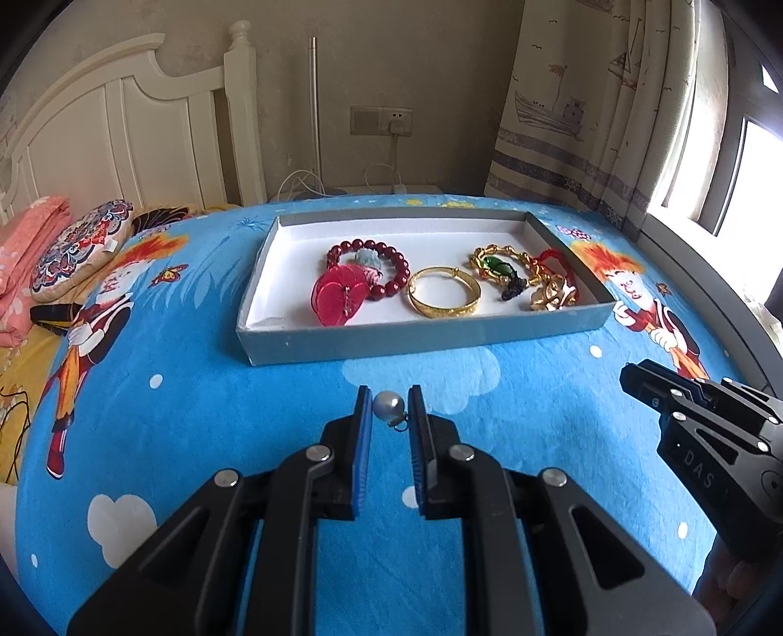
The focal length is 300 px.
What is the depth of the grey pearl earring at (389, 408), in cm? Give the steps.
True size ≈ 1.3 cm
Edge pixels: (381, 420), (399, 395)
Size in the image = sqrt((399 - 381)^2 + (420 - 395)^2) = 31 px
Distance from the camera = focal length * true size / size in the image = 300 * 1.3 / 31 = 12.6 cm
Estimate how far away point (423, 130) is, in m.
0.75
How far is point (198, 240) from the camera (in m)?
0.30
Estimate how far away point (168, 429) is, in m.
0.15
